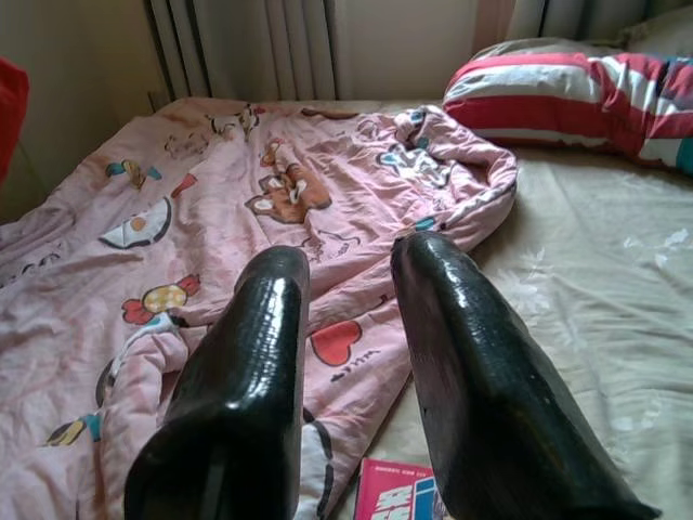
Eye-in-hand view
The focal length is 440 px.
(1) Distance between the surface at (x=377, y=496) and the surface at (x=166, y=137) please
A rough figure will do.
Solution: 98 cm.
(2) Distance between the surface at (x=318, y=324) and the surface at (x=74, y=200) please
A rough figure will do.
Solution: 58 cm.
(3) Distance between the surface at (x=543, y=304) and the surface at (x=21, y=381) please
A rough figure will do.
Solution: 66 cm.
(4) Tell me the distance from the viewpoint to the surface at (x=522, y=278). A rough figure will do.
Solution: 64 cm.
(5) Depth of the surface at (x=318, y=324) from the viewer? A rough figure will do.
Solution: 54 cm.
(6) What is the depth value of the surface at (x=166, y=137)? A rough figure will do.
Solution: 108 cm.
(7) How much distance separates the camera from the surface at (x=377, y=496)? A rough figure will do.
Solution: 39 cm.
